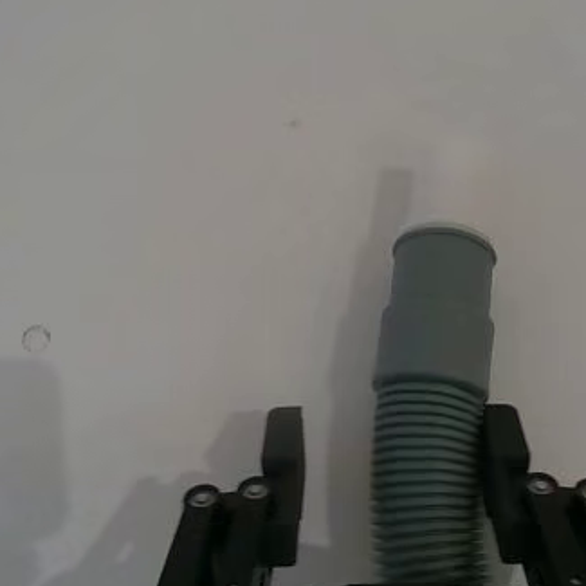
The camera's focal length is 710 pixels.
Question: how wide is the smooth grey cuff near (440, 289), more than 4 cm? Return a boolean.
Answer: false

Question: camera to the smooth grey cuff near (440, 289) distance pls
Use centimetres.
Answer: 16.6 cm

